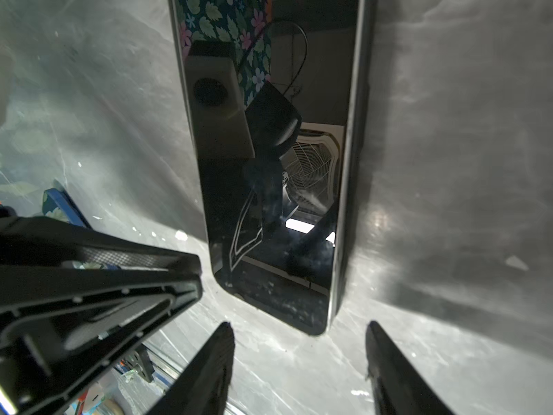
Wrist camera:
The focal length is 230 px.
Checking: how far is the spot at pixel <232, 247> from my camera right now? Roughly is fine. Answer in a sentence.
Seen from the camera, the spot at pixel <232, 247> lies at a depth of 5 inches.
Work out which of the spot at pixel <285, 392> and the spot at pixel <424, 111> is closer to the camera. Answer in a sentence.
Comparing the spot at pixel <285, 392> and the spot at pixel <424, 111>, the smaller distance from the camera belongs to the spot at pixel <424, 111>.
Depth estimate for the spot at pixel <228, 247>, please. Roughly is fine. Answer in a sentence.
The spot at pixel <228, 247> sits 5 inches from the camera.
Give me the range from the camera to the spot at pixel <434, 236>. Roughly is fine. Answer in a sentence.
The camera sees the spot at pixel <434, 236> at a depth of 3 inches.
